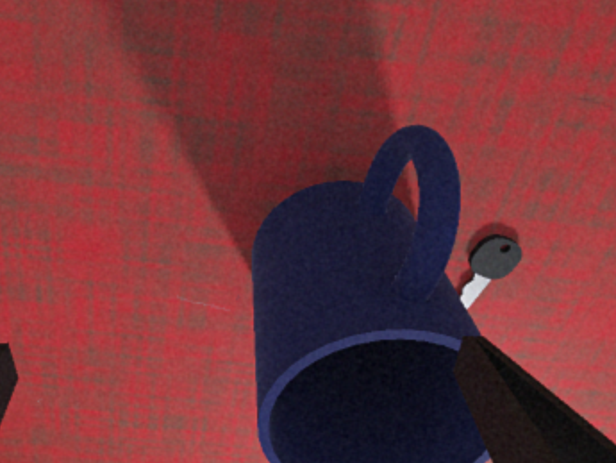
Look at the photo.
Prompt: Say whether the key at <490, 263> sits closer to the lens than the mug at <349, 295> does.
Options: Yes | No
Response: No

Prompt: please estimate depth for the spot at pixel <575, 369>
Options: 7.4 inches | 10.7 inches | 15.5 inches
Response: 10.7 inches

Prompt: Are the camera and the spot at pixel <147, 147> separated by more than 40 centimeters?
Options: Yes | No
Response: No

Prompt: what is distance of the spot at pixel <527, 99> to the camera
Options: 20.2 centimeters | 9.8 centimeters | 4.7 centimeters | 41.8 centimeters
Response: 20.2 centimeters

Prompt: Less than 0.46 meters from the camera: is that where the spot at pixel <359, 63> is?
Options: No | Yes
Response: Yes

